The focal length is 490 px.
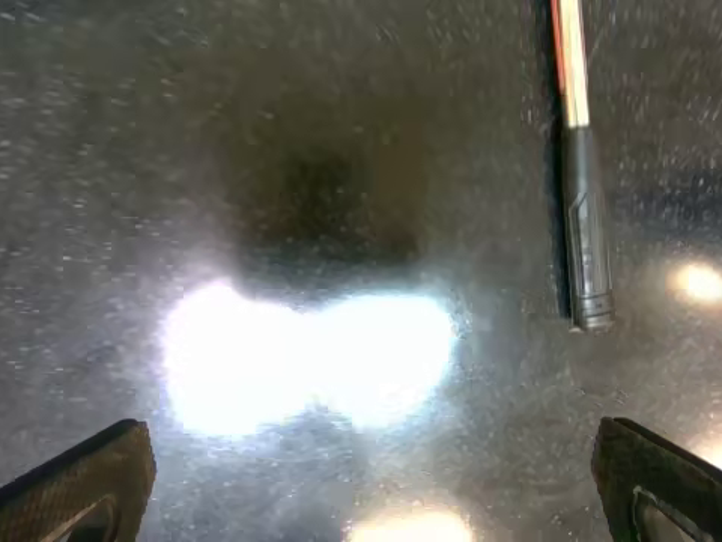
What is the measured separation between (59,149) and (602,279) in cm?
21.6

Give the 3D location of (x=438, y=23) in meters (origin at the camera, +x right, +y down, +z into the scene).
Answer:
(0.030, -0.094, 0.186)

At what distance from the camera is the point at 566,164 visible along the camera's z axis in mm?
194

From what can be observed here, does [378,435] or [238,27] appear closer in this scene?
[238,27]

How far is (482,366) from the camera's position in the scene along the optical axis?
0.207 metres

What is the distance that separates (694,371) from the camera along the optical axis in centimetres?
21.4

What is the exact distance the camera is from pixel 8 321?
19.2 cm

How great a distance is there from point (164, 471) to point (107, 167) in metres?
0.124

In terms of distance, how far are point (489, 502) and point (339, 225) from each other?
14.0 cm

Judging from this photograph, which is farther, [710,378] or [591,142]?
[710,378]

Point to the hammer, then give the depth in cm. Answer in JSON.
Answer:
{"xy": [579, 196], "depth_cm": 19.4}

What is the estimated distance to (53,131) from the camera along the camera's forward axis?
0.604 feet

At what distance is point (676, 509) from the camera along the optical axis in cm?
7.1

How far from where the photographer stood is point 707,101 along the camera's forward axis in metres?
0.197

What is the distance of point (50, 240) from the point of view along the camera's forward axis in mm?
189

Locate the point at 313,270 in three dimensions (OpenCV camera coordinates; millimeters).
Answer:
(-19, 0, 197)

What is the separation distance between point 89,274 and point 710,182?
0.836 ft
